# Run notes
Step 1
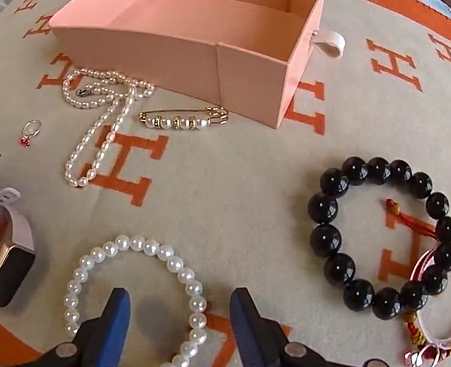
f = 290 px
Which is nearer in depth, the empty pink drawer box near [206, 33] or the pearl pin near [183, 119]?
The pearl pin
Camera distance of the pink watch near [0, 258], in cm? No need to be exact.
11cm
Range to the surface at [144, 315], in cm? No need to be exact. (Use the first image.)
12cm
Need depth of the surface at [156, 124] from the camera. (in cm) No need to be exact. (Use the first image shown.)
16cm
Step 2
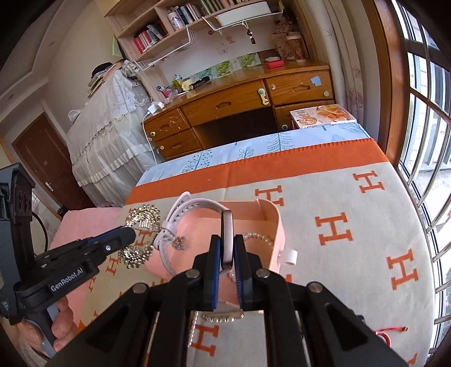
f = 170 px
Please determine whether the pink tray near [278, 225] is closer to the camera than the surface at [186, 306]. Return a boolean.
False
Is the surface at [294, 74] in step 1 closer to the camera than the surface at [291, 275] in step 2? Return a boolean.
True
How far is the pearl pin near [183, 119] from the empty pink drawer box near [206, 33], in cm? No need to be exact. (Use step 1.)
9cm
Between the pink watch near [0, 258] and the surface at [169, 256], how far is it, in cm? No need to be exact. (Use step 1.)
9cm
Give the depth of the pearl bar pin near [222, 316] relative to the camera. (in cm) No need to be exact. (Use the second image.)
17cm
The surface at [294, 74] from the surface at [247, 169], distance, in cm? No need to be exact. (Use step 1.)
6cm
